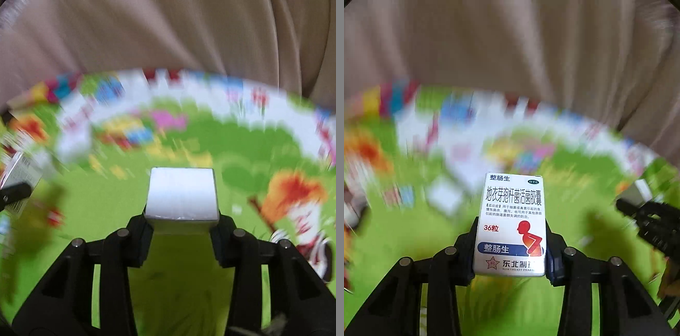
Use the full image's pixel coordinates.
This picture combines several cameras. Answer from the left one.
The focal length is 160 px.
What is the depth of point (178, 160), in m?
0.231
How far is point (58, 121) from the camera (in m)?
0.342
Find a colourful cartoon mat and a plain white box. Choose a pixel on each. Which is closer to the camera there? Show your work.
Colourful cartoon mat: at (257, 144), depth ≈ 24.3 cm
Plain white box: at (182, 194), depth ≈ 8.0 cm
Comparison: 8.0 < 24.3
Closer: plain white box
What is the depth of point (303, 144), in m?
0.229
